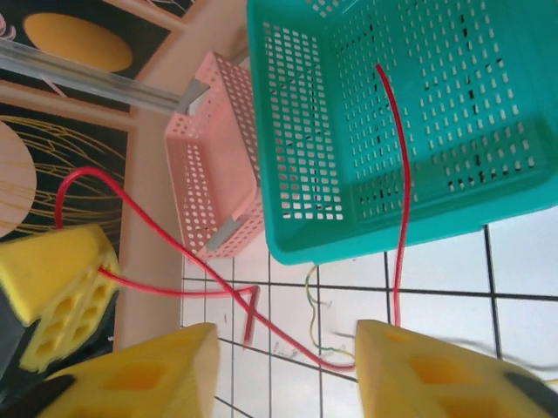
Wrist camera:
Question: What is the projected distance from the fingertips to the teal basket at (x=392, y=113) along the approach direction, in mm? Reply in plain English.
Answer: Measured along the approach axis, the fingertips are short of the teal basket at (x=392, y=113) by 309 millimeters.

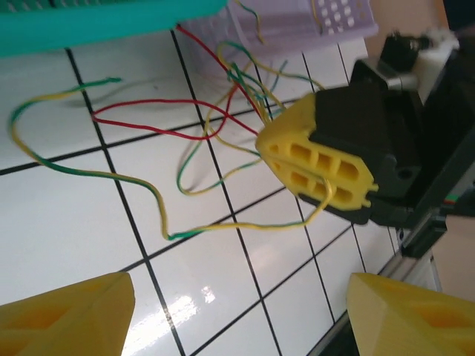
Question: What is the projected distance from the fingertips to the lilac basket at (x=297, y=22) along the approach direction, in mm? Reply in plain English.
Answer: Measured along the approach axis, the fingertips are short of the lilac basket at (x=297, y=22) by 391 millimeters.

